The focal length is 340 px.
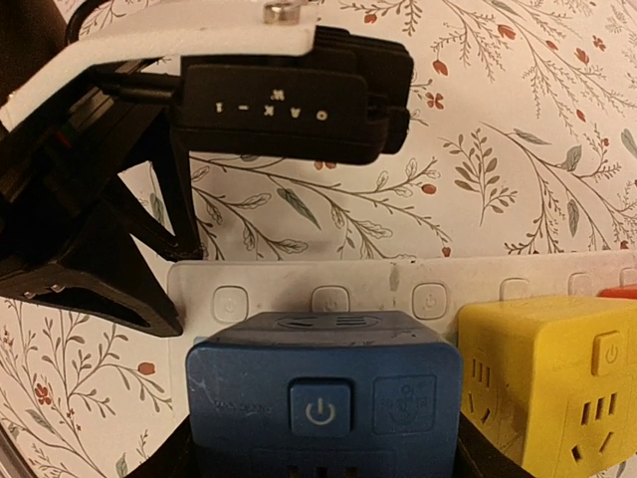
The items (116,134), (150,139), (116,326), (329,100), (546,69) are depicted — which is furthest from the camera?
(546,69)

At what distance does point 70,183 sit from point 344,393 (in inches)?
3.09

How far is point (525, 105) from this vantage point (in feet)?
0.59

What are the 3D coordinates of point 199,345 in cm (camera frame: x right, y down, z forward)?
(-2.6, 2.3, 6.7)

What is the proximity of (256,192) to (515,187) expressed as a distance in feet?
0.48

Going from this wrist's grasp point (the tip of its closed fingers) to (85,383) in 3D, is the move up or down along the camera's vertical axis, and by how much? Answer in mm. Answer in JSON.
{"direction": "down", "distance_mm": 37}

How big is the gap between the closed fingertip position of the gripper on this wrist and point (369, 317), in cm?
3.5

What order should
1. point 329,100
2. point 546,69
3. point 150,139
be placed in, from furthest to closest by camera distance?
point 546,69
point 150,139
point 329,100

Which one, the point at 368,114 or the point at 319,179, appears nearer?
the point at 368,114

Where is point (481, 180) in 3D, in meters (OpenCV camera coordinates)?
(0.090, -0.032, 0.174)

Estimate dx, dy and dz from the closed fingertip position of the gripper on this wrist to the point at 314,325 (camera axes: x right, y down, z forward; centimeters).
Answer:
(-0.3, -2.8, 0.2)

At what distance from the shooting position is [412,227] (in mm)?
170

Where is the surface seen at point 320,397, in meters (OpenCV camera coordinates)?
(0.000, 0.032, 0.063)

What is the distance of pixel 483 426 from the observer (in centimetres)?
9.9

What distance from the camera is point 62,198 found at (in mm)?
66

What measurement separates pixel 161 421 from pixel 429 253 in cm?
17.3

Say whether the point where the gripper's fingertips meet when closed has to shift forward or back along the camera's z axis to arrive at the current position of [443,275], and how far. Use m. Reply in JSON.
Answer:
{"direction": "forward", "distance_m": 0.044}

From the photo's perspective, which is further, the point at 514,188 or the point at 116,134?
the point at 514,188

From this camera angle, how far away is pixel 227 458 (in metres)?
0.06

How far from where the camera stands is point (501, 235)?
0.17 meters

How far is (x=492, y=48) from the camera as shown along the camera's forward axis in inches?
7.37

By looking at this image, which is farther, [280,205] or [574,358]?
[280,205]

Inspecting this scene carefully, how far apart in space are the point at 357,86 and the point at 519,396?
0.09 metres

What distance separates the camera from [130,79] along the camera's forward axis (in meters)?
0.07

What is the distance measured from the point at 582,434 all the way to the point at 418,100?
180mm

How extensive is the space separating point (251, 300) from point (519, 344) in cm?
10.1

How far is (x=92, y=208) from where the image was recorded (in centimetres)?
7.3
